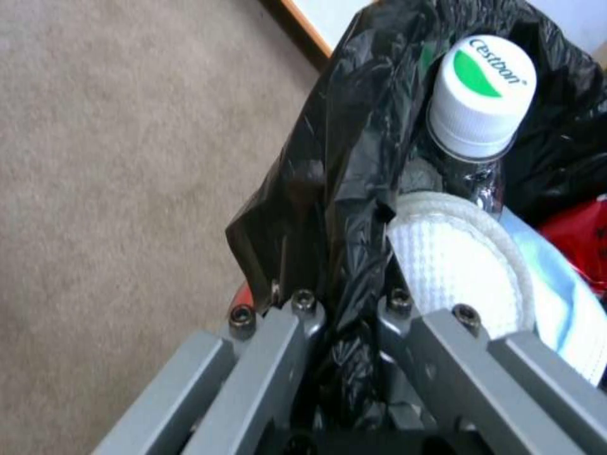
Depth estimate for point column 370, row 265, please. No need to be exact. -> 9 centimetres.
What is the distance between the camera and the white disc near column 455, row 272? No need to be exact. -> 11 centimetres.
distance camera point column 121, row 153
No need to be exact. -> 59 centimetres.
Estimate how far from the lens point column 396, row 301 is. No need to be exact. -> 9 centimetres.
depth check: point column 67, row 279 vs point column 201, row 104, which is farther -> Point column 201, row 104.
